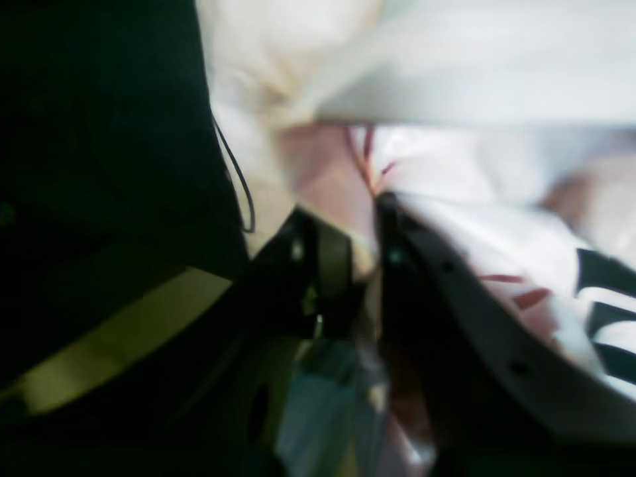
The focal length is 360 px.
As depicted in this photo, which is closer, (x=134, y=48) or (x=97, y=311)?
(x=134, y=48)

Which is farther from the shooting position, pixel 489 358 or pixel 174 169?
pixel 174 169

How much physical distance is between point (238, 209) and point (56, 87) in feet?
0.532

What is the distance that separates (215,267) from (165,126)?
98 millimetres

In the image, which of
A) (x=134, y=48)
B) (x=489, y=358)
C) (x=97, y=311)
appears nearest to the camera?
(x=489, y=358)

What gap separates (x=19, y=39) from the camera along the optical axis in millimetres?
271

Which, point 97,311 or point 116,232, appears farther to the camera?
point 97,311

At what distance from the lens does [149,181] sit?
0.265 m

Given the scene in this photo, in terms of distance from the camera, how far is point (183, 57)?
209mm

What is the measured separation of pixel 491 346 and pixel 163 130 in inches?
9.29

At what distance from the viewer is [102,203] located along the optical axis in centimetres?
30.4

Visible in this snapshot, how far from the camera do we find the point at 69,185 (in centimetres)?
31.4

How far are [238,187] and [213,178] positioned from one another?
0.025m

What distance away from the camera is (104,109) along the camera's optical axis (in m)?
0.257

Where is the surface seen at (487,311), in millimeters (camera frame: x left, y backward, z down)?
(-32, -66, 14)

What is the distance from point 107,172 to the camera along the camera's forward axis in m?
0.283

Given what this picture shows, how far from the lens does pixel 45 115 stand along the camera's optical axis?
0.292 metres

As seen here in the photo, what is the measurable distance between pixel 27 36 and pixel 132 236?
0.489 feet

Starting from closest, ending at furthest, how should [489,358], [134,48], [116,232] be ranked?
1. [489,358]
2. [134,48]
3. [116,232]

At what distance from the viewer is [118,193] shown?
288mm

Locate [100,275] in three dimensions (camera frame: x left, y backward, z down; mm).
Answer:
(490, -880, 85)

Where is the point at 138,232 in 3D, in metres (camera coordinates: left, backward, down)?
(0.138, -0.298, -0.004)

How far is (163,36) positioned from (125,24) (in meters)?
0.028
